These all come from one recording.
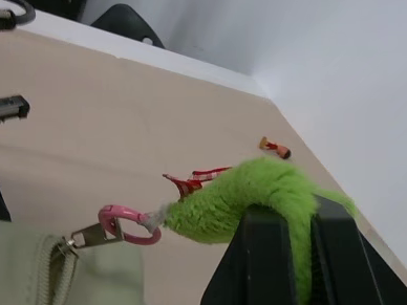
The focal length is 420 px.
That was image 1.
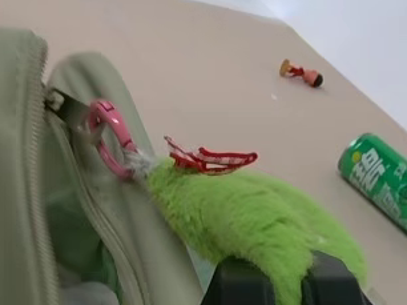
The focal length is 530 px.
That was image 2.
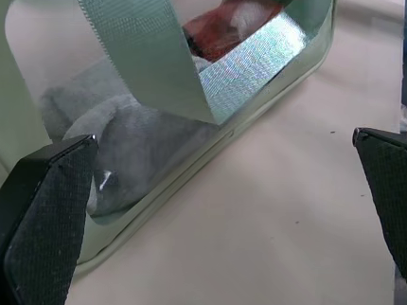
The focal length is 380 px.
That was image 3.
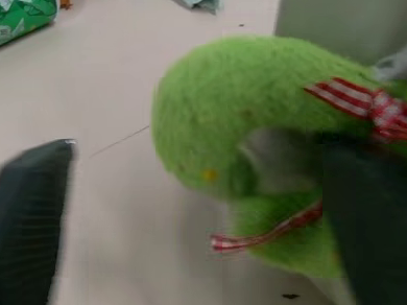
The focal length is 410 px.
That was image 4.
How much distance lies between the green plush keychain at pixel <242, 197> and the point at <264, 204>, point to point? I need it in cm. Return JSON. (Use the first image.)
{"answer_cm": 1.0}
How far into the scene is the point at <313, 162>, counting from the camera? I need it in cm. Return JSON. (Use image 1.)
{"answer_cm": 81.3}
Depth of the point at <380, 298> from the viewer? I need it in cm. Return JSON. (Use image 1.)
{"answer_cm": 6.1}
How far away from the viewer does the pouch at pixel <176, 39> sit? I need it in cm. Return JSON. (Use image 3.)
{"answer_cm": 11.2}
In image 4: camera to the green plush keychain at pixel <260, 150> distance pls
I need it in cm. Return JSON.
{"answer_cm": 11.3}
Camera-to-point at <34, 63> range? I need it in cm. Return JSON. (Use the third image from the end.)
{"answer_cm": 13.8}
